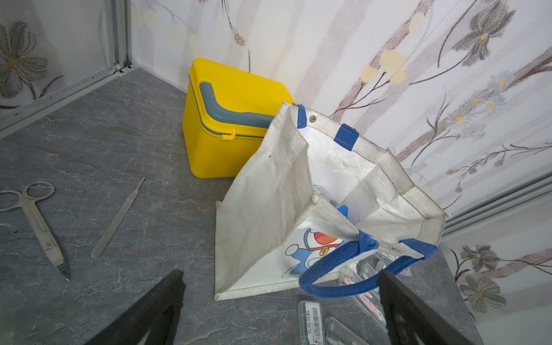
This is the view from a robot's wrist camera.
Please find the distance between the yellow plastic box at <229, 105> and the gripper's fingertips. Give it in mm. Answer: Something like 263 millimeters.
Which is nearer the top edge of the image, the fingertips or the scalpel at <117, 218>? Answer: The scalpel at <117, 218> is nearer the top of the image than the fingertips.
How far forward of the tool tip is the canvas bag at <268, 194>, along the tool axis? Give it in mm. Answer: 147 millimeters forward.
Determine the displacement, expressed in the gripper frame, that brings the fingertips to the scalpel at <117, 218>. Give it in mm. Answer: Move the gripper 229 millimeters left, 91 millimeters down and 150 millimeters forward.
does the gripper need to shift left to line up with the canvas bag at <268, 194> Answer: yes
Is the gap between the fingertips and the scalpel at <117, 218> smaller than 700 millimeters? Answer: yes
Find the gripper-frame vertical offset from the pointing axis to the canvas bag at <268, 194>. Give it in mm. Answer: You'd move 50 millimeters down.
